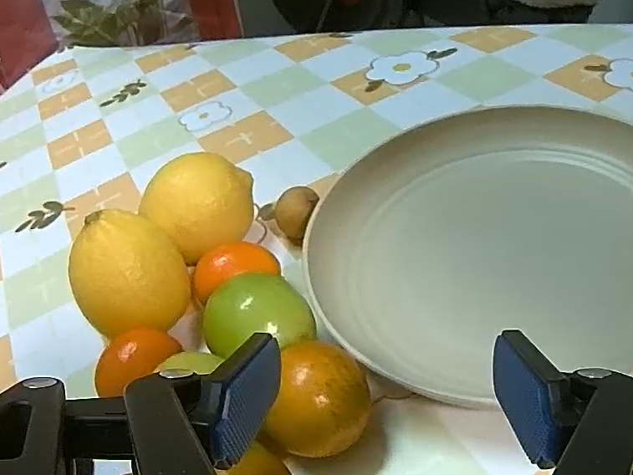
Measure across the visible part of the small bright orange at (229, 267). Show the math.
Real span ≈ 4.0 cm
Endpoints: (193, 282), (270, 252)
Span in the image = sqrt((270 - 193)^2 + (282 - 252)^2) = 83 px
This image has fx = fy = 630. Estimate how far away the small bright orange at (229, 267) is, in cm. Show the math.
Depth = focal length * real span / span in the image = 630 * 4.0 / 83 = 30.4 cm
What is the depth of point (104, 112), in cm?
50.9
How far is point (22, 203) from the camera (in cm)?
41.6
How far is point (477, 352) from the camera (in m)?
0.26
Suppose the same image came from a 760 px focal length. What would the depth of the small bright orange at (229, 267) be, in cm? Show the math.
Depth = focal length * real span / span in the image = 760 * 4.0 / 83 = 36.6 cm
